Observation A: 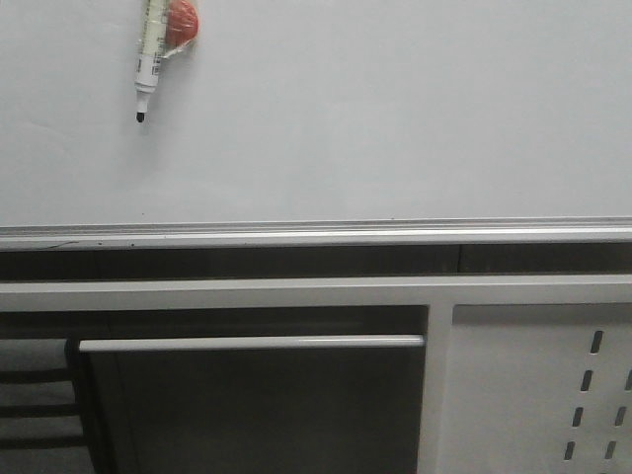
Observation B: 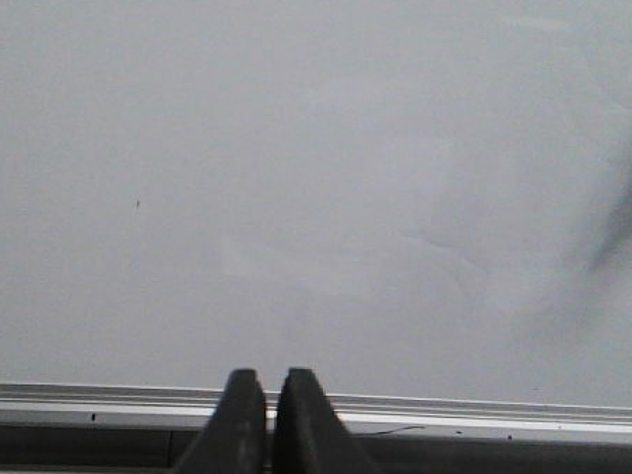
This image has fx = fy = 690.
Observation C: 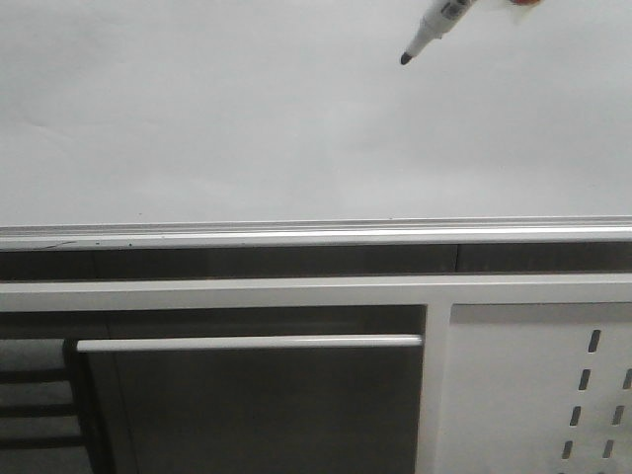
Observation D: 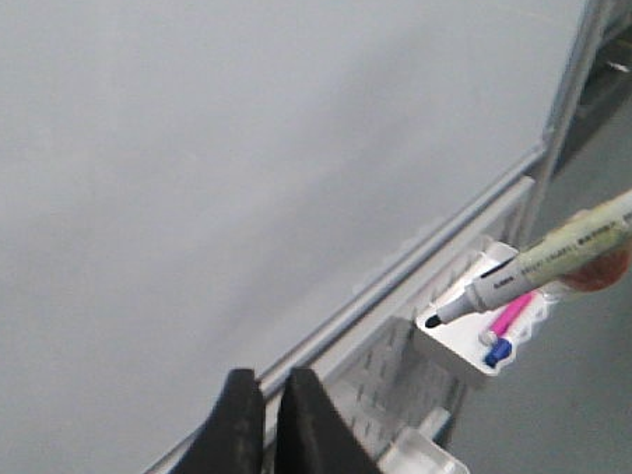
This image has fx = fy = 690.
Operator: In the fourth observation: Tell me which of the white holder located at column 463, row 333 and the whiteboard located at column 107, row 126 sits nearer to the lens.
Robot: whiteboard
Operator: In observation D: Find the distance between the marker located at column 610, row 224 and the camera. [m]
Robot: 0.261
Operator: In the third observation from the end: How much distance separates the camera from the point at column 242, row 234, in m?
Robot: 0.281
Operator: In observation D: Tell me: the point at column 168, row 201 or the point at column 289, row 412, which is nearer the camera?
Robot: point at column 289, row 412
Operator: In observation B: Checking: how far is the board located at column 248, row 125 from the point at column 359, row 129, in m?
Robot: 0.044
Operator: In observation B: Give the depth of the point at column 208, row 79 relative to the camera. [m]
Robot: 0.256
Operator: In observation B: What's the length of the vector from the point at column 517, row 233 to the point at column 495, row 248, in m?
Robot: 0.011
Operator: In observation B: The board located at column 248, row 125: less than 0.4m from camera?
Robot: yes
